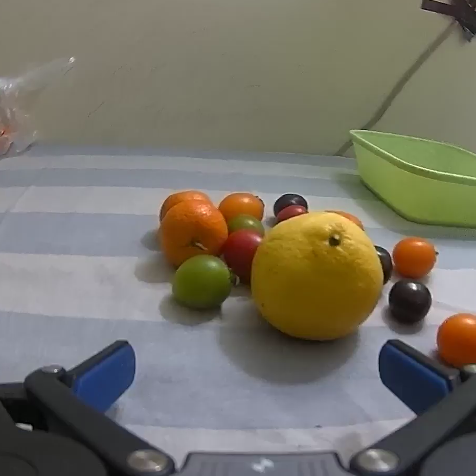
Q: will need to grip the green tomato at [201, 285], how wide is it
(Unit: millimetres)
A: I'd put it at 30 millimetres.
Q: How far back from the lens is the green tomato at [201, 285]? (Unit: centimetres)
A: 19.3 centimetres from the camera.
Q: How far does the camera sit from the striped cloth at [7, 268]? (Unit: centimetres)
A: Around 21.1 centimetres.
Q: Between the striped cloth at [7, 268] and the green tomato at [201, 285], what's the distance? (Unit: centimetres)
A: Approximately 13.4 centimetres.
